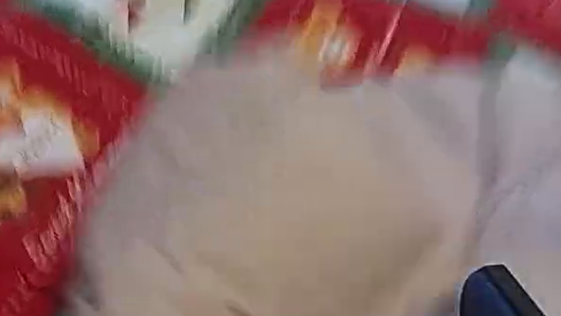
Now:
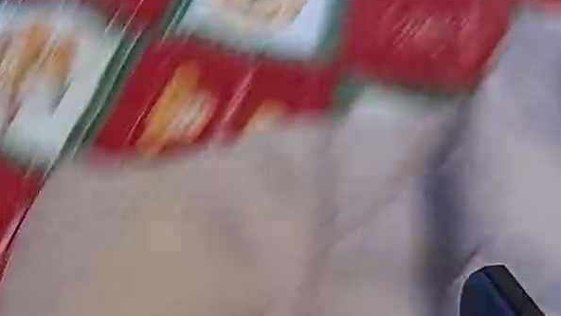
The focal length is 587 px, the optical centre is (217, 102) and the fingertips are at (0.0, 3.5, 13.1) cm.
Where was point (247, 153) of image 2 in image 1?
[404, 91]
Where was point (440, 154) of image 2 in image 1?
out of view
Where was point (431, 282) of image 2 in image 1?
out of view
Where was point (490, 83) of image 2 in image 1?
out of view
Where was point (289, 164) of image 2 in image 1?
[452, 109]
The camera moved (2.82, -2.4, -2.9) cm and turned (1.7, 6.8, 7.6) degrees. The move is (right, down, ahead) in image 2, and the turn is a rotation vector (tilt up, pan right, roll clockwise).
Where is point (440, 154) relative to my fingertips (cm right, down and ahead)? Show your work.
Same point in image 1: out of view, so can't triangulate
Depth ≈ 21.5 cm
Right of the camera ≈ 8.6 cm
Down from the camera ≈ 2.0 cm
Offset = (right, down, depth) - fingertips = (8.6, 2.0, 21.5) - (0.0, 3.5, 13.1) = (8.6, -1.5, 8.4) cm
Between the fingers? no
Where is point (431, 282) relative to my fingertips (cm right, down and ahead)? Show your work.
Same point in image 1: out of view, so can't triangulate
Depth ≈ 17.8 cm
Right of the camera ≈ 7.1 cm
Down from the camera ≈ 5.9 cm
Offset = (right, down, depth) - fingertips = (7.1, 5.9, 17.8) - (0.0, 3.5, 13.1) = (7.1, 2.4, 4.7) cm
Between the fingers? no
